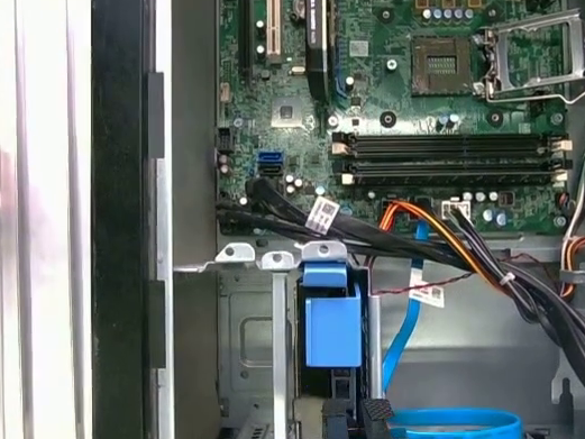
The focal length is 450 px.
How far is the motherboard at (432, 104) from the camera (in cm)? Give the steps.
Actual size ≈ 24.4 cm
Edges: (219, 104), (565, 104)
Size in the image = 565 − 219 = 346 px
Depth = focal length × actual size ÷ size in the image = 450 × 24.4 ÷ 346 = 31.7 cm
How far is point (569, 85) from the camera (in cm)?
29.6
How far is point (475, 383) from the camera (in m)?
0.327
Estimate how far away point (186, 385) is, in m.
0.242
